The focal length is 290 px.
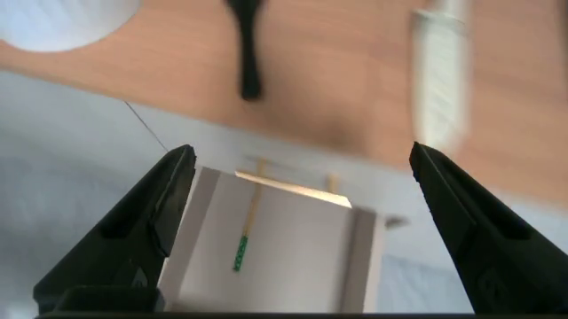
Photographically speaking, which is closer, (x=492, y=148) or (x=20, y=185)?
(x=492, y=148)

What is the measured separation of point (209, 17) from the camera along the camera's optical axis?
11.91 inches

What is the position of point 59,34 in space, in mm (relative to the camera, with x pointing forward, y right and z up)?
(249, -195, 109)

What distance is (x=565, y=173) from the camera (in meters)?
0.259

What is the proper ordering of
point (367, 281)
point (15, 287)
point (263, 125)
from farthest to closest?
point (15, 287), point (367, 281), point (263, 125)

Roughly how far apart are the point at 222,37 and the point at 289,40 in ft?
0.226

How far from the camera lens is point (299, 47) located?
294 mm

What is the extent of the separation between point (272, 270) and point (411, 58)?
0.502 meters

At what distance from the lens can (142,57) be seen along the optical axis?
0.911 feet

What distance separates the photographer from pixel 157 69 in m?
0.273

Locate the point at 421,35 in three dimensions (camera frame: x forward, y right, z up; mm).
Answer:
(306, 148, 133)

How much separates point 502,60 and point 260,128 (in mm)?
269

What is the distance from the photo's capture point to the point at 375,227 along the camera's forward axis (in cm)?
52.2

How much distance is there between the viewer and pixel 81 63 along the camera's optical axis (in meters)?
0.270

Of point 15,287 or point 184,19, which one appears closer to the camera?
point 184,19

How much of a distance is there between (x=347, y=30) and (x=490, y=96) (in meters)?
0.158

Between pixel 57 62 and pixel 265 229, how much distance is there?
0.485 meters

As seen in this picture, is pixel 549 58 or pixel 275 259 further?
pixel 275 259

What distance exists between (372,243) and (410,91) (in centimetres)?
32.4

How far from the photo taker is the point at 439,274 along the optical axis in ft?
3.092

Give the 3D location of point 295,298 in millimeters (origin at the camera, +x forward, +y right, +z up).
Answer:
(609, 27, -294)

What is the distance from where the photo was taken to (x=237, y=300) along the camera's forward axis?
60.3cm

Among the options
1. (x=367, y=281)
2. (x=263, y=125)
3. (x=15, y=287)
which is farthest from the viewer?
(x=15, y=287)
